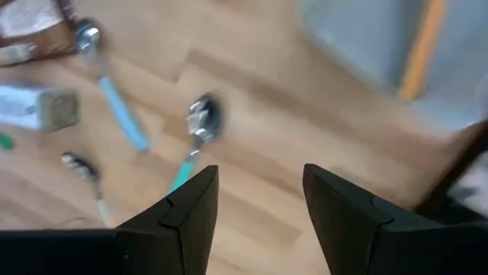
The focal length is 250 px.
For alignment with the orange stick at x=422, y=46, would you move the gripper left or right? right
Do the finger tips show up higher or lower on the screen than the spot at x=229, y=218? higher
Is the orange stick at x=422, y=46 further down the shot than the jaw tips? no
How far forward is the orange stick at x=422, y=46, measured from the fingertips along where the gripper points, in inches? 4.3 inches
